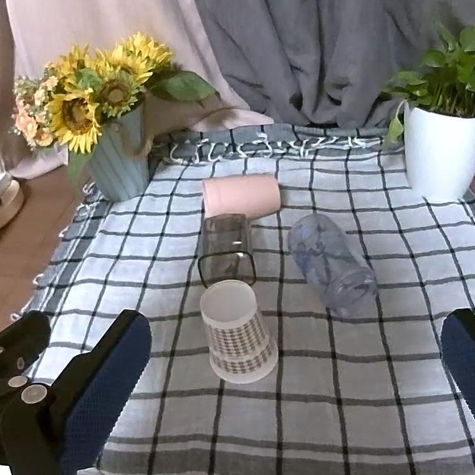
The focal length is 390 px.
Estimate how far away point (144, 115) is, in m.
0.594
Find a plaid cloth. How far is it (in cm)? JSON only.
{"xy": [360, 426], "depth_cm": 31.0}
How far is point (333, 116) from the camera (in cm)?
74.1
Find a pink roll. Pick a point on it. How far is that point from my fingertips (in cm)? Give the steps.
Where the fingertips would meet: at (298, 311), depth ≈ 12.9 cm
Pink roll: at (253, 196), depth ≈ 54.0 cm
Ahead = object depth - fingertip depth = 54.0 - 12.9 = 41.1 cm
Right of the fingertips ≈ -6.0 cm
Down from the fingertips ≈ -5.1 cm
Total distance = √(ahead² + right² + down²) = √(41.1² + (-6.0)² + (-5.1)²) = 41.8 cm
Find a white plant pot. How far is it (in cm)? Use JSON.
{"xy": [444, 148], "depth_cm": 52.3}
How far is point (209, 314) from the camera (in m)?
0.322
